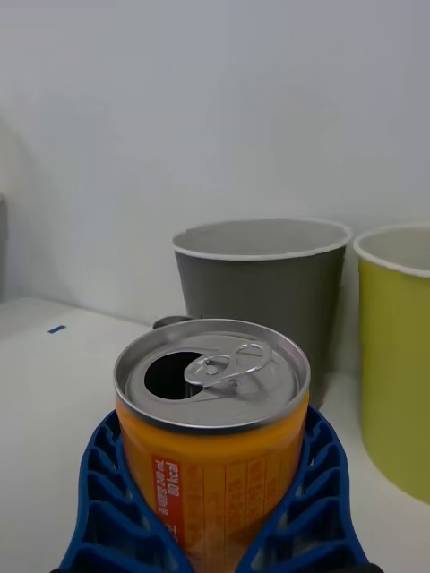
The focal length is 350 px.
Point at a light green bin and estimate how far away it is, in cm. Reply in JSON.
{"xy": [399, 358], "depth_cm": 29.3}
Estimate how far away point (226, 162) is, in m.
0.50
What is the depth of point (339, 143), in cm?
41.6
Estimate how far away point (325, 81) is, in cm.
40.9
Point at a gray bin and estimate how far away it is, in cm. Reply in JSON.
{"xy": [261, 286], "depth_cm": 32.7}
